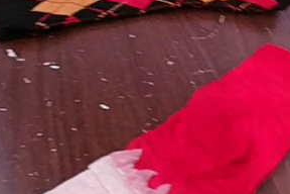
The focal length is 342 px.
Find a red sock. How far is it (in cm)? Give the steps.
Position in the image: (239, 136)
Edges: (199, 89), (271, 173)
Size in the image = sqrt((271 - 199)**2 + (173 - 89)**2) = 111 px
True size ~ 7.9 cm
Distance = focal length * true size / size in the image = 342 * 7.9 / 111 = 24.3 cm
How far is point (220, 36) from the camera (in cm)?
30.0
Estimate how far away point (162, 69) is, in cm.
26.6
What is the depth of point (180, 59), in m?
0.275
